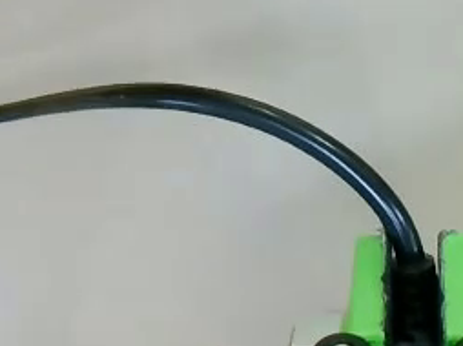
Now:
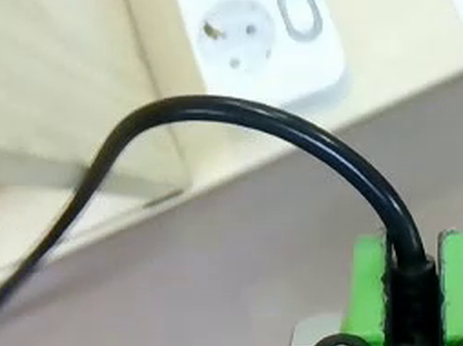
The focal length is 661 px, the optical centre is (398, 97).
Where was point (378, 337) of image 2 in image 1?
on the gripper
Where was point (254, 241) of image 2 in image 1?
out of view
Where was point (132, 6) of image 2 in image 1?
out of view
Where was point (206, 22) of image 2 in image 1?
out of view
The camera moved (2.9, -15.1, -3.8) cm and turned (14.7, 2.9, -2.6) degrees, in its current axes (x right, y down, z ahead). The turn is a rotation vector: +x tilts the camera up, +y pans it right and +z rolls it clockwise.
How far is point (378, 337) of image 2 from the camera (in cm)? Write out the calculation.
In image 1: it moves with the camera, so can't triangulate
Depth ≈ 11.0 cm
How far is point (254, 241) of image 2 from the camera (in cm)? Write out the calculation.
In image 1: out of view, so can't triangulate
Depth ≈ 37.9 cm
